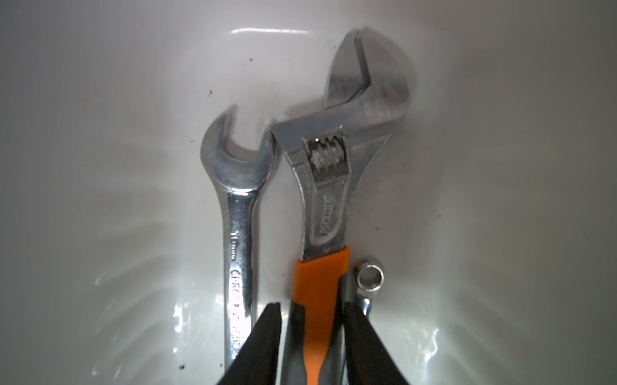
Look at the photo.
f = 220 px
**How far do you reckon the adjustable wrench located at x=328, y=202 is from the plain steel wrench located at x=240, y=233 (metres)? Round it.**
about 0.04 metres

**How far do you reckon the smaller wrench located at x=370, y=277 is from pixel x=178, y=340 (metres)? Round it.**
about 0.10 metres

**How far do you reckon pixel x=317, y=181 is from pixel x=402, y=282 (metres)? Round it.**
about 0.07 metres

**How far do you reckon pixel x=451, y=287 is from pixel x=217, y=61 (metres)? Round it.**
about 0.15 metres

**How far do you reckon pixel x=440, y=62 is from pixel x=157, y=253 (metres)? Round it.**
about 0.15 metres

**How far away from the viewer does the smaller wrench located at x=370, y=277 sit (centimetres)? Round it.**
about 11 centimetres

